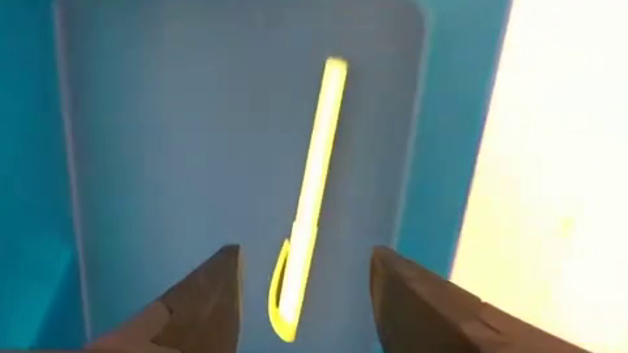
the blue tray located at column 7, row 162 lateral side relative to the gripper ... Left.
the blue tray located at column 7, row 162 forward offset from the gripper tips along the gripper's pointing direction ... 0.078 meters.
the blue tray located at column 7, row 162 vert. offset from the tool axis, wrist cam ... 0.008 meters up.
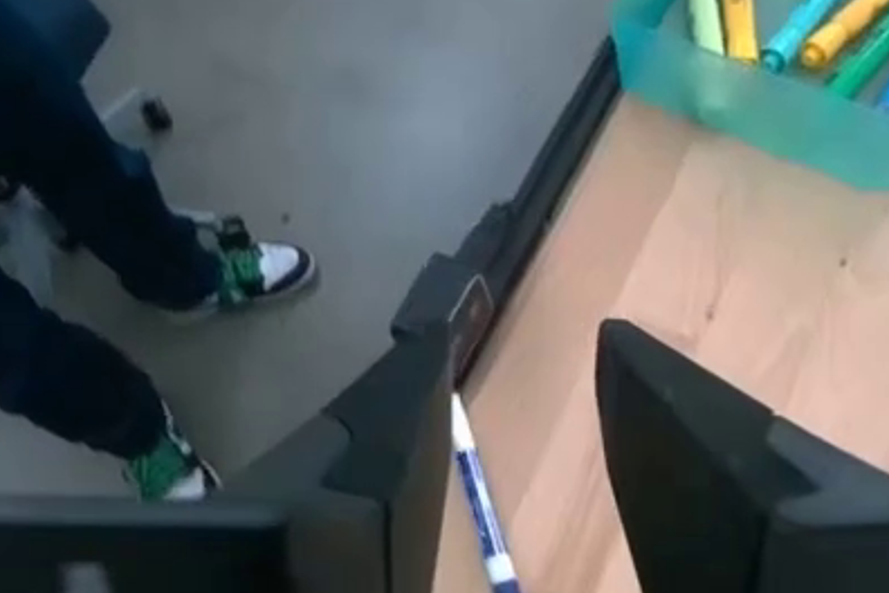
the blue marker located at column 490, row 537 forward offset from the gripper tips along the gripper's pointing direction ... 0.170 meters.
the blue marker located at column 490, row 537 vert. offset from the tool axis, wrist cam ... 0.184 meters down.
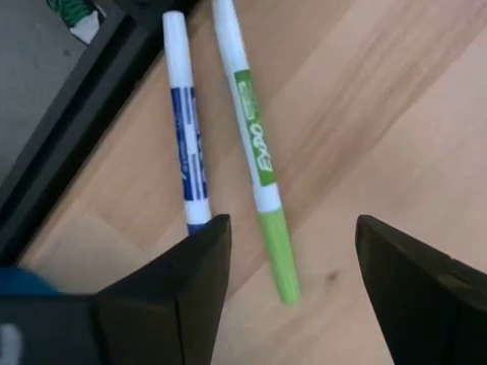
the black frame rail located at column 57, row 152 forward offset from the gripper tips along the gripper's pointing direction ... 0.053 meters.
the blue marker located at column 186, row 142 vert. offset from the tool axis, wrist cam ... 0.022 meters up.
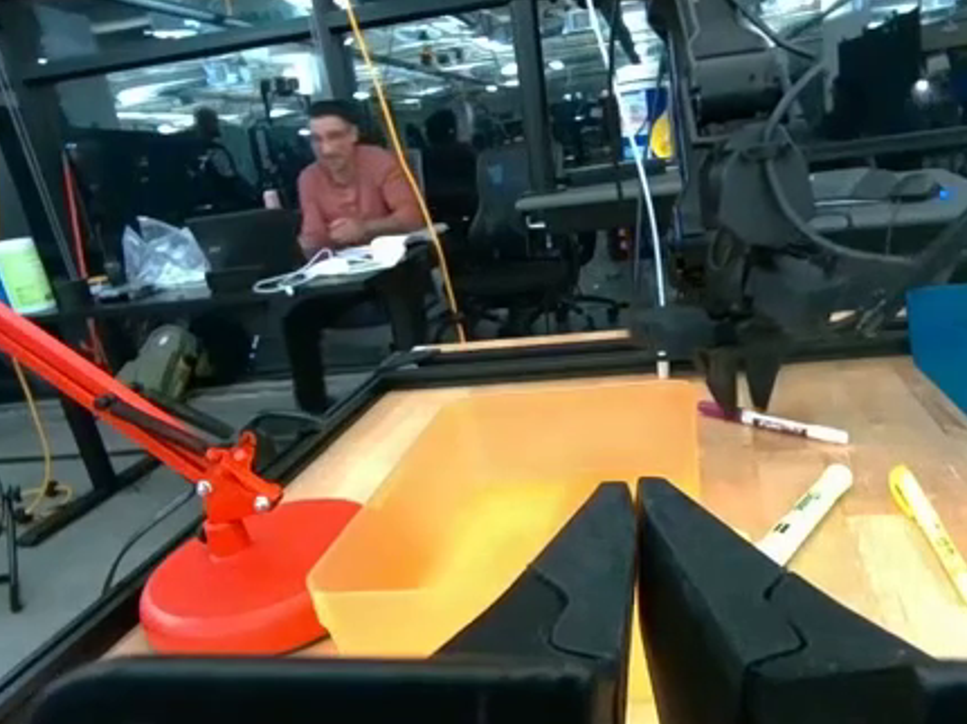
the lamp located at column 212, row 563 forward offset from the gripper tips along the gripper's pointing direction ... 0.284 meters.
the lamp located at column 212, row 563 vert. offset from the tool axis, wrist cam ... 0.197 meters down.
